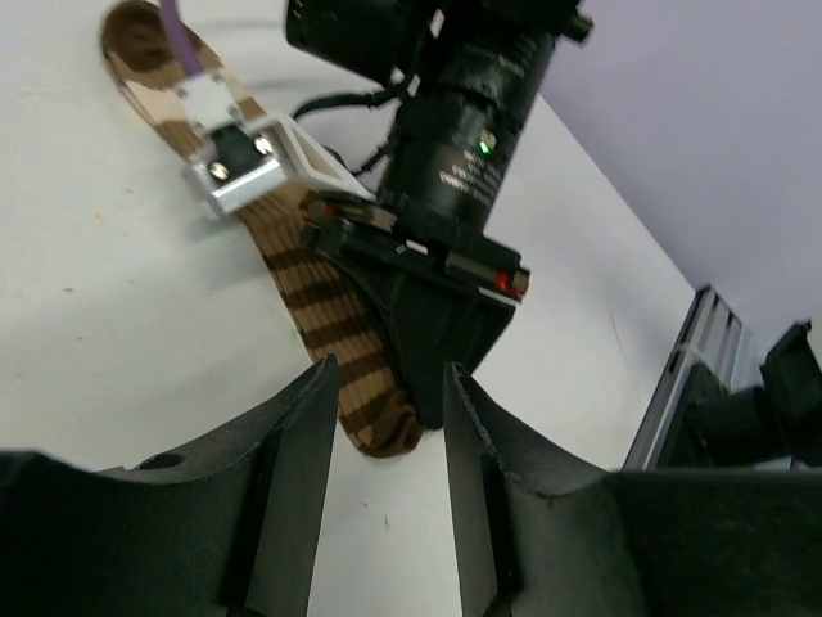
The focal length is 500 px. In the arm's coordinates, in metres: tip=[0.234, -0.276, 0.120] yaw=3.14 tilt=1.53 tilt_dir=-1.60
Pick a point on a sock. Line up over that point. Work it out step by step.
Sock: at (321, 302)
Spot straight below the gripper: (259, 474)
Error right in the image ≈ 0.014 m
Error up in the image ≈ 0.096 m
Image right, in the arm's axes = (cos(yaw), sin(yaw)) = (cos(3.14), sin(3.14)) = (-1.000, 0.002)
Image up, in the arm's axes = (-sin(yaw), cos(yaw)) = (-0.002, -1.000)
Move = error right * image right + error up * image up = 0.014 * (-1.000, 0.002) + 0.096 * (-0.002, -1.000) = (-0.014, -0.096) m
Goal = tip + move = (0.234, -0.276) + (-0.014, -0.096) = (0.220, -0.372) m
Length of the move = sqrt((-0.014)^2 + (-0.096)^2) = 0.097 m
Lined up to begin with (within 0.02 m)? 0.097 >= 0.02, so no
